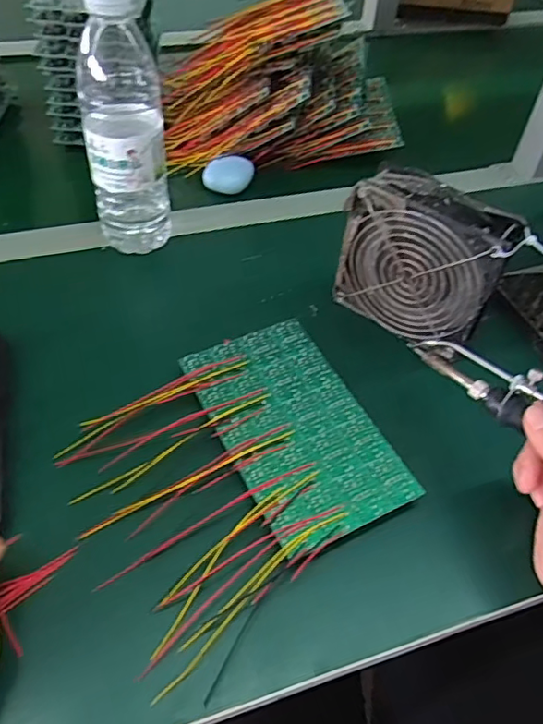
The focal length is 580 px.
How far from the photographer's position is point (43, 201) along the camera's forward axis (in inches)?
31.76

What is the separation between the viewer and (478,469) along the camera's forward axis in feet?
1.304

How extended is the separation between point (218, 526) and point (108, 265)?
0.277 m

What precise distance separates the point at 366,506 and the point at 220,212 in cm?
32.9

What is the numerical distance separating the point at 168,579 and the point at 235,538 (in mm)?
46

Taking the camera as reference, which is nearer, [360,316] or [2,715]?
[2,715]

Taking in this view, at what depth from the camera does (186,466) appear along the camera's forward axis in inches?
15.27

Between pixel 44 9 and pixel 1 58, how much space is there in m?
0.208

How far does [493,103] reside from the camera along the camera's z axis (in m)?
1.055

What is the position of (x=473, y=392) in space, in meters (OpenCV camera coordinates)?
(0.131, 0.020, 0.374)

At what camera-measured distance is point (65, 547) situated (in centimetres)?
35.7

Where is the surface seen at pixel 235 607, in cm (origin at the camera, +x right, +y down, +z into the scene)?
(-2.1, 14.2, 33.4)

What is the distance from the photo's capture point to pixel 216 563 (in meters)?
0.347

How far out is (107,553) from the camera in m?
0.356

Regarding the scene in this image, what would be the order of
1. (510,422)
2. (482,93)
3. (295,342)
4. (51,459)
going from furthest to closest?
(482,93) > (295,342) > (51,459) > (510,422)

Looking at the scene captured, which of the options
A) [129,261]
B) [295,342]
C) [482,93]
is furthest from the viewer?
[482,93]

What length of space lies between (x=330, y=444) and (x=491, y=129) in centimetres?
91.3

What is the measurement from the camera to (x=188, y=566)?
13.68 inches

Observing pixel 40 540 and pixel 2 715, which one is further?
pixel 40 540

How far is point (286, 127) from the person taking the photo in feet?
2.003

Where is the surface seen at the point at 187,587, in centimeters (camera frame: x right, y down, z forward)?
(-4.9, 13.2, 33.6)

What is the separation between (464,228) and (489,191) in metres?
0.330

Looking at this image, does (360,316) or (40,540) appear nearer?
(40,540)
